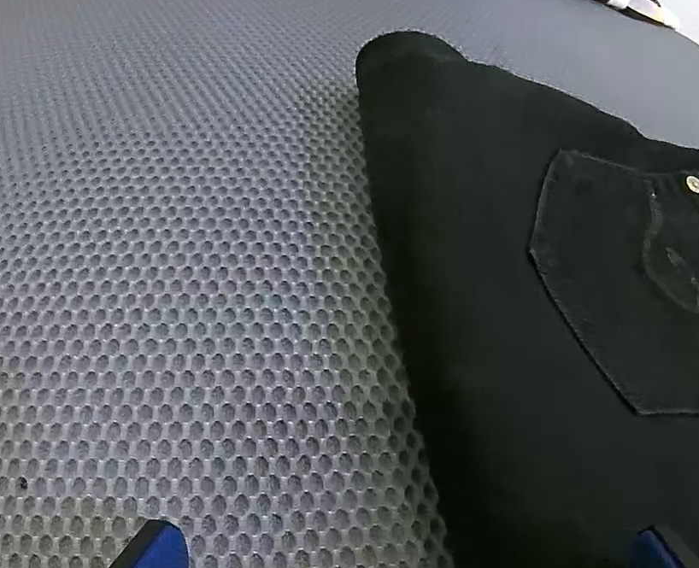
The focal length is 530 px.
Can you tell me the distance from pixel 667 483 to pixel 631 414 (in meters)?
0.024

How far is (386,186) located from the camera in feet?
0.582

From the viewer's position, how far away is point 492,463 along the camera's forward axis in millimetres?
122

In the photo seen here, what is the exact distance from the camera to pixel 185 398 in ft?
0.468

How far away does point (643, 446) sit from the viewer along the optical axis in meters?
0.130

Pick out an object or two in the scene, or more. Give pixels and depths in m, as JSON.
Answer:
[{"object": "grey honeycomb mat", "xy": [61, 270], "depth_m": 0.158}]

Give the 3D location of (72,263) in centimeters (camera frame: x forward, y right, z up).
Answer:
(16.0, -9.4, 1.0)

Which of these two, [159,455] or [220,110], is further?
[220,110]

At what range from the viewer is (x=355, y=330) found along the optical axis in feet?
0.556

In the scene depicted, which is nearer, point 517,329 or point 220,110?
point 517,329

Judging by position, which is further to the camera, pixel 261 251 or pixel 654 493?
pixel 261 251

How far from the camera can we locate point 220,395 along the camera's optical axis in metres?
0.147

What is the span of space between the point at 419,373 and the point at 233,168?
11.2 cm

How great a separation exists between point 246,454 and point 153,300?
0.059 meters

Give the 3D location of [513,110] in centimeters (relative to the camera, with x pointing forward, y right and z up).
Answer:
(18.9, 6.1, 6.9)

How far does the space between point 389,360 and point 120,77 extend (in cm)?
18.8

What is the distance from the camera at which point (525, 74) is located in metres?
0.317

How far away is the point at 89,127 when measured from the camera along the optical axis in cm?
20.1
